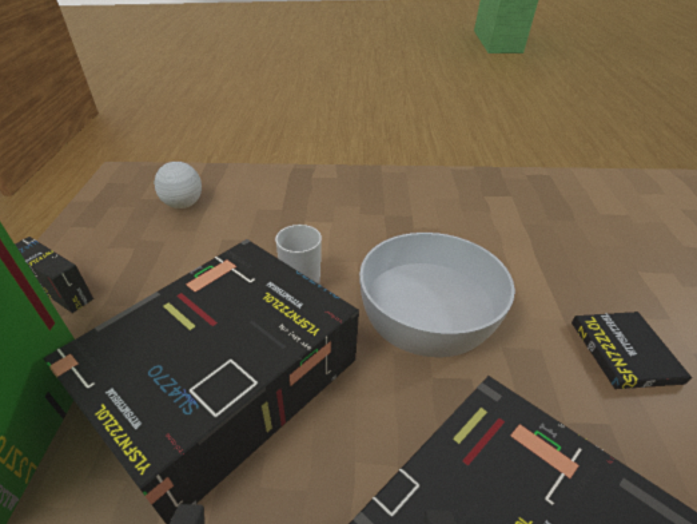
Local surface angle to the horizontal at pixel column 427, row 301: 0°
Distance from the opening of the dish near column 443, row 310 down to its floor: 2.5 cm
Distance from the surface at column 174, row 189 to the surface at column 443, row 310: 25.6 cm
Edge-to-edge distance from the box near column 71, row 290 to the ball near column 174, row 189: 10.9 cm
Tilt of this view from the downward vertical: 50°
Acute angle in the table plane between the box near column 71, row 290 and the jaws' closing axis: 35°
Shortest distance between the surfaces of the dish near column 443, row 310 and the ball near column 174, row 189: 18.4 cm
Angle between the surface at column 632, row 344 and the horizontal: 0°
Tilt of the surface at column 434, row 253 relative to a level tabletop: 78°
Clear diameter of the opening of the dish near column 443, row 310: 9.7 cm
